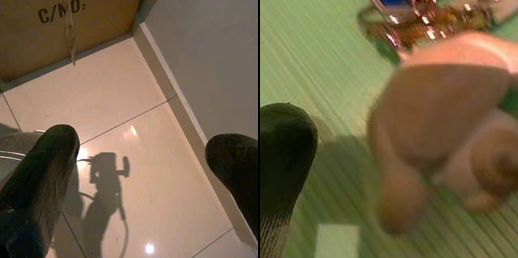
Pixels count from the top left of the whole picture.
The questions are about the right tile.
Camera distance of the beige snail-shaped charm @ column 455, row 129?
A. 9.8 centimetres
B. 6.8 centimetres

A.

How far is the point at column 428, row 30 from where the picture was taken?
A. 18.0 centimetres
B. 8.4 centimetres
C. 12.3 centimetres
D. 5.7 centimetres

C.

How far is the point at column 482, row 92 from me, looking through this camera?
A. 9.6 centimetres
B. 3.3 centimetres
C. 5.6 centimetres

A.

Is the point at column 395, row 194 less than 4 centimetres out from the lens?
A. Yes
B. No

B.

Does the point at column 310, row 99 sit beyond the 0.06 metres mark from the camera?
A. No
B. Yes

B.

